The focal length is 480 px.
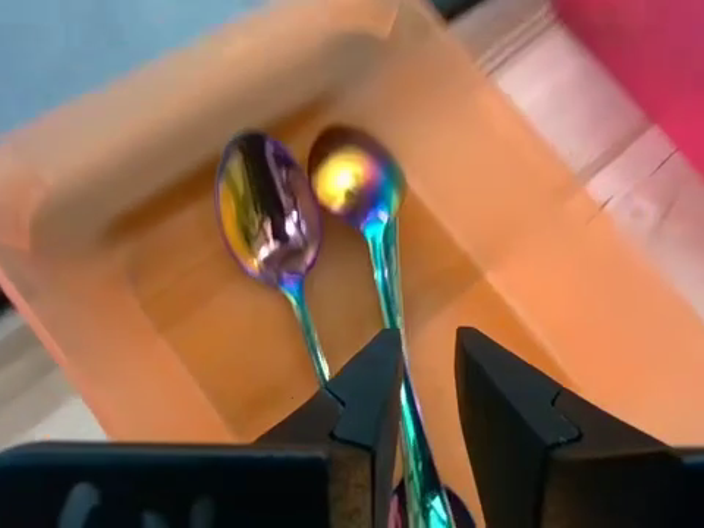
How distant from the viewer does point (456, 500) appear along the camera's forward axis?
0.157 m

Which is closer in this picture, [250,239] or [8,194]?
[8,194]

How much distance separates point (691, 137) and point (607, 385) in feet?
0.391

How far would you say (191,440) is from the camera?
0.521ft

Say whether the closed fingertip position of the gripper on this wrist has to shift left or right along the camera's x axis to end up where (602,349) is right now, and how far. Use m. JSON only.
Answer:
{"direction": "right", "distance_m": 0.081}

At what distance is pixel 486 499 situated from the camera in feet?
0.262

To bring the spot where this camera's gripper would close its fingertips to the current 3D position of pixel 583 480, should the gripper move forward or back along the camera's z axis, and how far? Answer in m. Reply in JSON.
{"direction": "back", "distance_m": 0.059}

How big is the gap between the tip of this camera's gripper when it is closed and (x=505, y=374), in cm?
3.2

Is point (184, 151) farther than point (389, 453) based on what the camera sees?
Yes

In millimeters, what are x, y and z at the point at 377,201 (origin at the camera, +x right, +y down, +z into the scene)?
(9, -22, 167)

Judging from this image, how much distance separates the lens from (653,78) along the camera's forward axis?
0.198 metres

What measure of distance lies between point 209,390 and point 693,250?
20.6 cm

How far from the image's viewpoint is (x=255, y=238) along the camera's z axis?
162 millimetres

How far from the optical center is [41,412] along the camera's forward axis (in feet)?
0.527

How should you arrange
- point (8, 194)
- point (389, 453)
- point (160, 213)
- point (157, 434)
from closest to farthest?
point (389, 453)
point (8, 194)
point (157, 434)
point (160, 213)

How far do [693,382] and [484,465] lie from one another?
15.4cm

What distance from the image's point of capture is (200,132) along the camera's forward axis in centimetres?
15.5

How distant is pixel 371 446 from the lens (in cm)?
5.6

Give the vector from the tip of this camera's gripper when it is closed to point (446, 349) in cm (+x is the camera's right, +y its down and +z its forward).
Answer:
(1.7, 1.2, 6.8)

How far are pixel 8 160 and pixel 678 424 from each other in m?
0.237

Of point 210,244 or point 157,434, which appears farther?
point 210,244

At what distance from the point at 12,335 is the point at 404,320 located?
0.133m

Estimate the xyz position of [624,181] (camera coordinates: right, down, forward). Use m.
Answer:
(0.121, -0.037, 0.202)

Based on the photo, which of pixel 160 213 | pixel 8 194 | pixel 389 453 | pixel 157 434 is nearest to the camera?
pixel 389 453

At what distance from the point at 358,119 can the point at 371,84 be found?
18mm

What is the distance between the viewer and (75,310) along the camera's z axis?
5.60 inches

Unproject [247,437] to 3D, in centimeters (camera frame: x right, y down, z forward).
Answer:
(-3.5, 5.9, 16.3)
